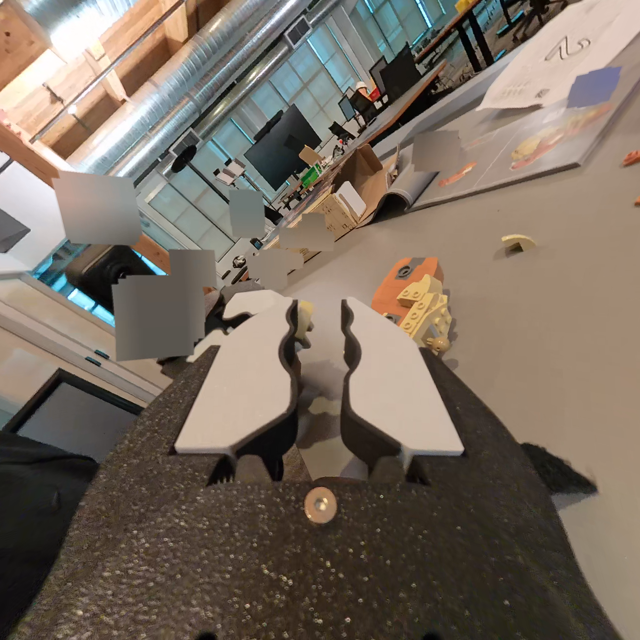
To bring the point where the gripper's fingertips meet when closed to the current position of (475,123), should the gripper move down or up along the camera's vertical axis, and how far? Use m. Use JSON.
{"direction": "up", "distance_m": 0.296}

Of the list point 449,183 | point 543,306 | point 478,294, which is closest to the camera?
point 543,306

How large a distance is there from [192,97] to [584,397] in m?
5.847

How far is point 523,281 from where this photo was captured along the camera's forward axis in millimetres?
177

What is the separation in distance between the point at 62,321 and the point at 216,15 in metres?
4.581

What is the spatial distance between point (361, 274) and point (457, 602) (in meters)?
0.337

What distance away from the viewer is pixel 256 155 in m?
4.865

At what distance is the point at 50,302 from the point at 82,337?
69.0 cm

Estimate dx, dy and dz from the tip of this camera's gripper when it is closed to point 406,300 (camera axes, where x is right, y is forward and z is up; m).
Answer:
(0.059, 0.039, 0.004)

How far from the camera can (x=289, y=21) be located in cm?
471.2

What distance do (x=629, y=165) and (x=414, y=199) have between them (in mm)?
214

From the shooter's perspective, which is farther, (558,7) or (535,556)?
(558,7)

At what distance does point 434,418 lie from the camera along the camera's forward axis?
0.231 feet

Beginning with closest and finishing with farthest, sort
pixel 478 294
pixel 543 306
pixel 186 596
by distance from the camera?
pixel 186 596 < pixel 543 306 < pixel 478 294

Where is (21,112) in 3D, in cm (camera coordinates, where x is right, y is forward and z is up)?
(-333.5, 300.0, 231.5)

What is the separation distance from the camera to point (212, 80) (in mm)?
4266

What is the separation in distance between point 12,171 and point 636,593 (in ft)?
16.608

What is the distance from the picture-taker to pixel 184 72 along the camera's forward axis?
12.612ft

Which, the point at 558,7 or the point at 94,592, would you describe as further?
the point at 558,7

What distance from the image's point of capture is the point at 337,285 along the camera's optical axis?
0.391 m

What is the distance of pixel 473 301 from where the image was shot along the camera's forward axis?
0.643 ft

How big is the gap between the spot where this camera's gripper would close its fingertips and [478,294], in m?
0.129

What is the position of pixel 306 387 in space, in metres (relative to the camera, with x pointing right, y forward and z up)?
(-0.014, 0.275, -0.069)

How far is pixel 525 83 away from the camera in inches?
13.32

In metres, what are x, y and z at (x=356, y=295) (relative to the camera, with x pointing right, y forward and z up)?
(0.045, 0.331, 0.030)

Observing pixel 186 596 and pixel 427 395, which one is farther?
pixel 427 395

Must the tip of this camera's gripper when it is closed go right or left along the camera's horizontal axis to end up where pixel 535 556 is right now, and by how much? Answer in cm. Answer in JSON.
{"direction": "right", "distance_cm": 3.8}
